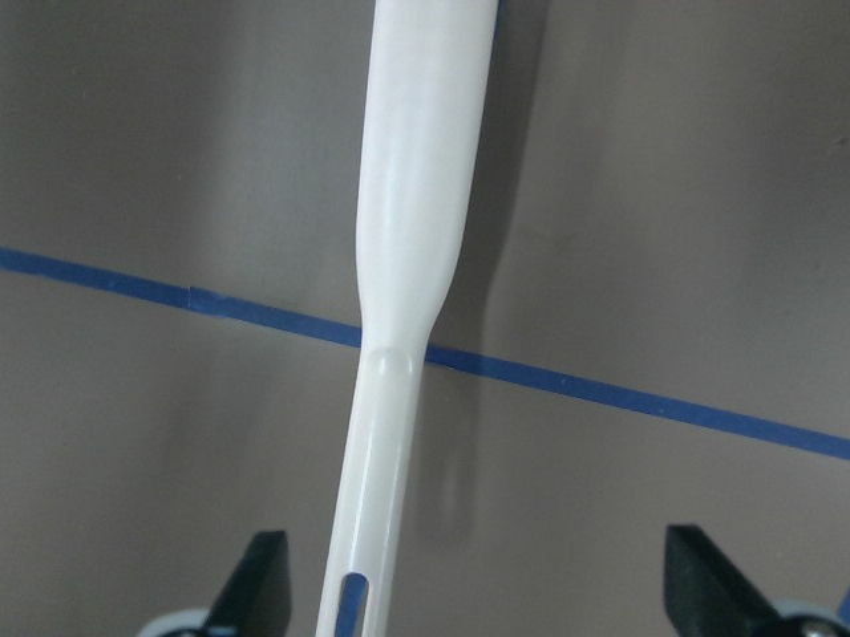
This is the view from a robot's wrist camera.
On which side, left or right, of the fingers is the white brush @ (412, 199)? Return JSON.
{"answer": "left"}
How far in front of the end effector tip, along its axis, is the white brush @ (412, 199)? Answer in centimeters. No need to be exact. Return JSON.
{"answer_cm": 6}
